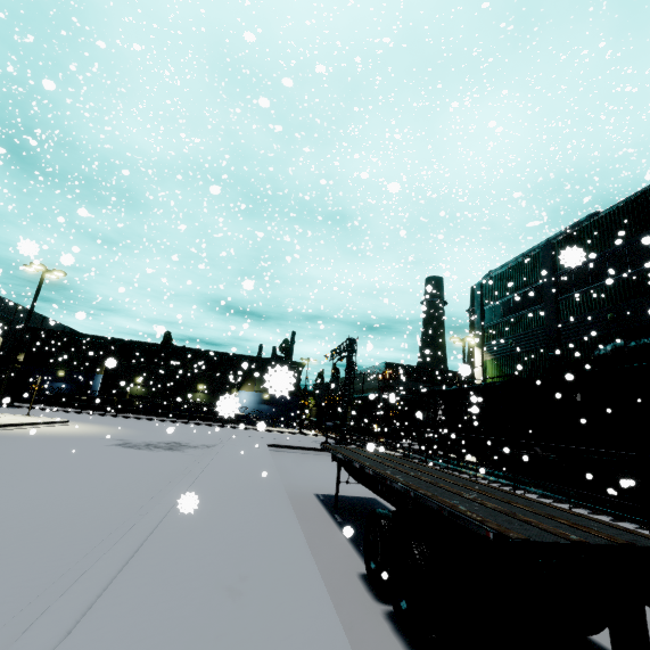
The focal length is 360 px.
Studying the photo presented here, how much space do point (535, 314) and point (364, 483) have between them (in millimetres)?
21297

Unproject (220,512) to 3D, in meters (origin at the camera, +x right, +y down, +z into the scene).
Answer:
(-2.11, 3.81, 7.58)

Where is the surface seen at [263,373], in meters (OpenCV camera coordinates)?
(-10.12, 8.16, 61.20)

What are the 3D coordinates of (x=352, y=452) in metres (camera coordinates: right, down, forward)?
(0.84, 3.86, 11.13)

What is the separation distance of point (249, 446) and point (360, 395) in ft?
130

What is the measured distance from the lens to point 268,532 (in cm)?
662

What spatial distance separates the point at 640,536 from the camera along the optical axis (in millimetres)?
4051

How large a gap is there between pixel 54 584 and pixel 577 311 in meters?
25.2

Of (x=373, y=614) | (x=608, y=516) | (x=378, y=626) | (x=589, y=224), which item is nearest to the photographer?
(x=378, y=626)

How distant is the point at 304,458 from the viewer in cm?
2309

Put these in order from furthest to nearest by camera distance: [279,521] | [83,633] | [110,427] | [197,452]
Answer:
[110,427] > [197,452] > [279,521] > [83,633]

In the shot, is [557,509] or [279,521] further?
[279,521]

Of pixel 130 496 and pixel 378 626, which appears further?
pixel 130 496

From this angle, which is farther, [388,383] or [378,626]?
[388,383]

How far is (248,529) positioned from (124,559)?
2240 mm

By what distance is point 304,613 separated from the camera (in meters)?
4.03

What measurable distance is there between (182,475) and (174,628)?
30.8ft

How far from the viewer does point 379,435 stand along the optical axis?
48927 mm

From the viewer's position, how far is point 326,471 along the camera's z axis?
18.2m

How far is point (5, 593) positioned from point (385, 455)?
28.6 ft

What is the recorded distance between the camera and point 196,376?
51.3 metres

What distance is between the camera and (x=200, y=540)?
234 inches

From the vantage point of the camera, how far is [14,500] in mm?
7989
